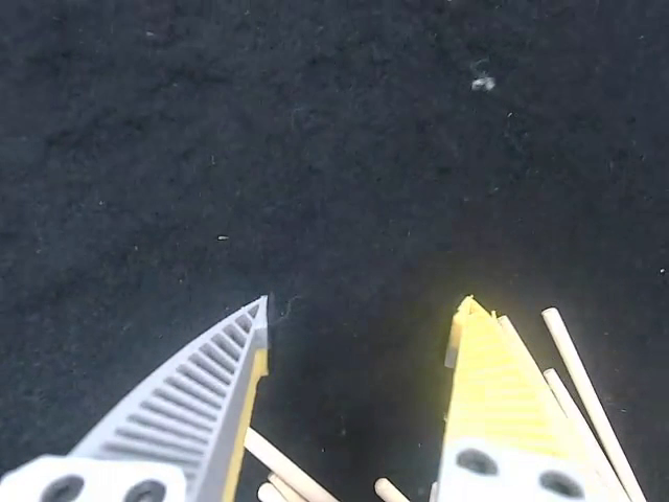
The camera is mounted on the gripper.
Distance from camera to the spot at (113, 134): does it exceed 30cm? no
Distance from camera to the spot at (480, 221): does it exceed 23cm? no
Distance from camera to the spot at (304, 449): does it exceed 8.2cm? yes
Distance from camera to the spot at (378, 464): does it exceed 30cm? no
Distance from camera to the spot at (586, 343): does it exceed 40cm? no
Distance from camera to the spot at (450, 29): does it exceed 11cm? yes
